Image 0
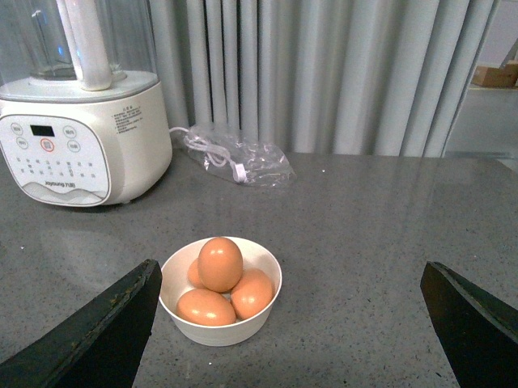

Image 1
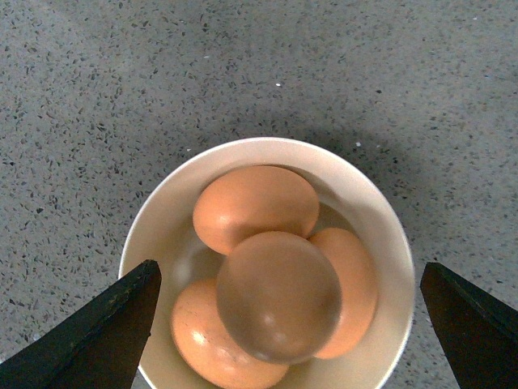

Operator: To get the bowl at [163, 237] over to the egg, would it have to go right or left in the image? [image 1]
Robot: right
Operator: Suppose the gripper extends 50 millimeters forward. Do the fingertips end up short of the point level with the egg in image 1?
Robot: no
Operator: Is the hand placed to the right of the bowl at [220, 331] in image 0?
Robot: yes
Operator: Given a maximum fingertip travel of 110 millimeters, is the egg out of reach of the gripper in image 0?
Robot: yes
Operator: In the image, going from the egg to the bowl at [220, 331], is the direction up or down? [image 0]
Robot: down
